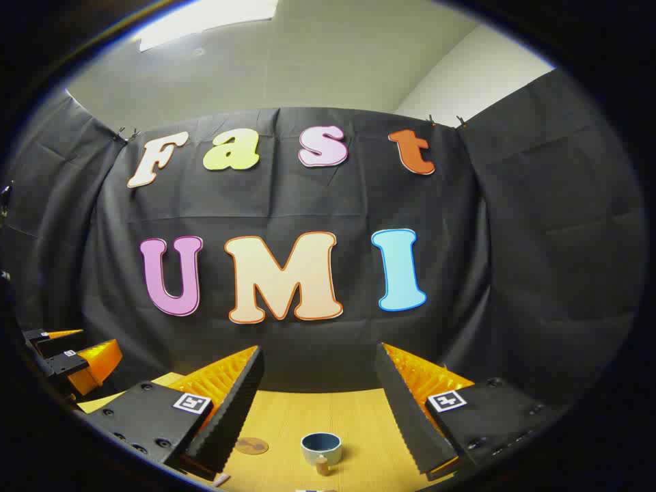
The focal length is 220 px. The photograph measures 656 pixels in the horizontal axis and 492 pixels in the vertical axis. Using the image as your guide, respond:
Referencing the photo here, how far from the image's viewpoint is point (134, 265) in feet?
1.851

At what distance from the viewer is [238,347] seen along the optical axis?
1.978 feet

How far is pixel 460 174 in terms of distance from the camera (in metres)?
0.836

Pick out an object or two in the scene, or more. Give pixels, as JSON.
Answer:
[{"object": "small blue-grey cup", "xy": [321, 447]}]

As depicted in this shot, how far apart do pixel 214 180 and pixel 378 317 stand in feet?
2.602

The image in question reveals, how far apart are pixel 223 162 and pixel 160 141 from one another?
39.4cm

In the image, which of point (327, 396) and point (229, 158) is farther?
point (229, 158)

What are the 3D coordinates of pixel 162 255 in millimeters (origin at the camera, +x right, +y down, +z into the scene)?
(-584, 33, 612)

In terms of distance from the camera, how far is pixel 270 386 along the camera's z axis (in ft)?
1.965

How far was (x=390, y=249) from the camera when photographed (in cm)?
71.2

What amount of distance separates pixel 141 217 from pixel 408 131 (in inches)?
48.11

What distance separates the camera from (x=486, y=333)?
65.4cm

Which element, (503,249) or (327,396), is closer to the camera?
(327,396)

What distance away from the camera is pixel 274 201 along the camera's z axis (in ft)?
2.350

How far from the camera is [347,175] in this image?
2.524 feet

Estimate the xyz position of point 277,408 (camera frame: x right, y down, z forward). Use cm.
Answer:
(-15.7, 57.9, 49.5)

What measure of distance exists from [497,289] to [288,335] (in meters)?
0.824
